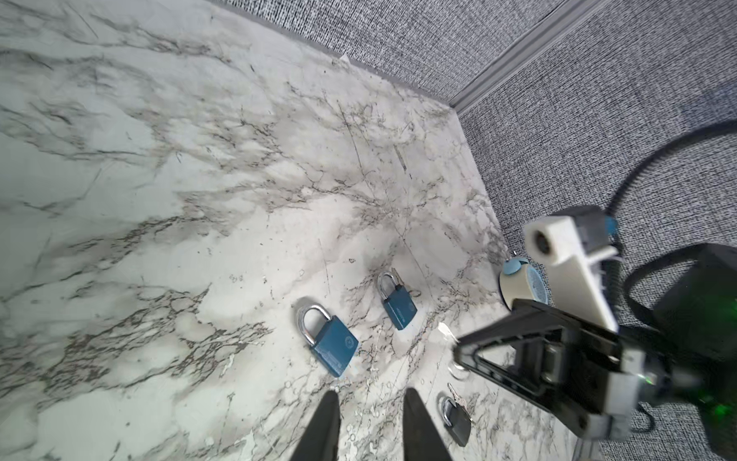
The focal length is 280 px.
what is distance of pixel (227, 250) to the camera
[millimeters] I'd say 226 millimeters.
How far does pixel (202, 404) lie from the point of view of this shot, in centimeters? Approximately 18.0 centimeters.
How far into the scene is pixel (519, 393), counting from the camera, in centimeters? Around 20.3 centimeters.
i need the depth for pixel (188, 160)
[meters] It's about 0.231 meters away.
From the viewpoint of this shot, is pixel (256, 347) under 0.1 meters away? Nope
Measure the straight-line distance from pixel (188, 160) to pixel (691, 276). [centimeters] Somewhere around 39.2 centimeters.
